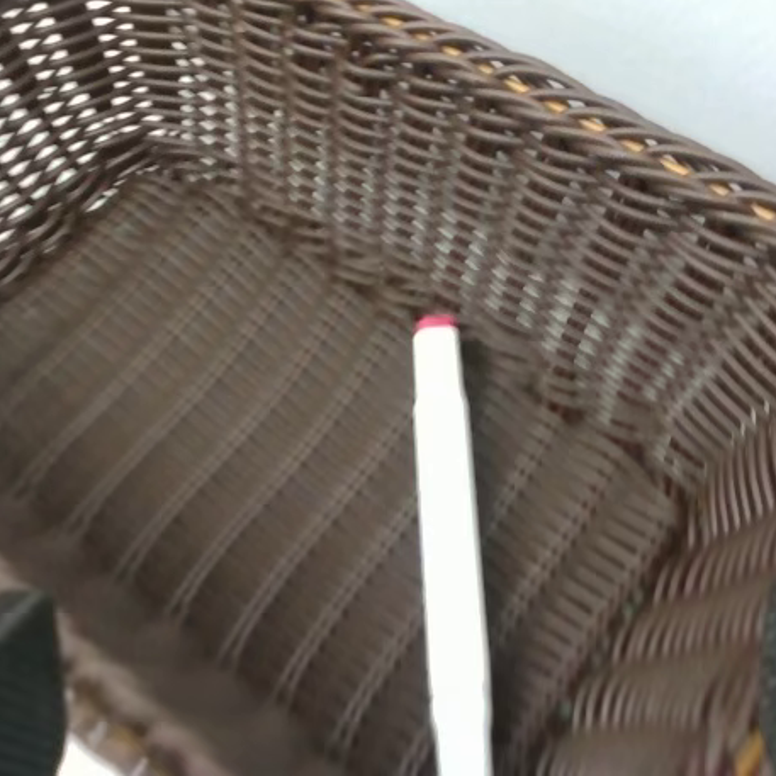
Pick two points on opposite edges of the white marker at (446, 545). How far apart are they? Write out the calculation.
Physical span ≈ 1.7 cm
Edges: (419, 547), (478, 544)
Span in pixels = √((478 - 419)² + (547 - 544)²) = 59 px
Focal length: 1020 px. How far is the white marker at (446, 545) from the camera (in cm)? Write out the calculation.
Depth = focal length · physical span / span in pixels = 1020 · 1.7 / 59 = 29.4 cm
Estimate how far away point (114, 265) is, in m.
0.344
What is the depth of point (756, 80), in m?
0.331
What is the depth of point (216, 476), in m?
0.312
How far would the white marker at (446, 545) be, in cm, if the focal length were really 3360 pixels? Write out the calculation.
Depth = focal length · physical span / span in pixels = 3360 · 1.7 / 59 = 96.8 cm
